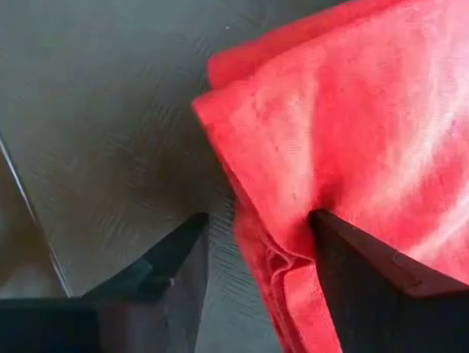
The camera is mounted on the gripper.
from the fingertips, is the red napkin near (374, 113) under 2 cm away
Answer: no
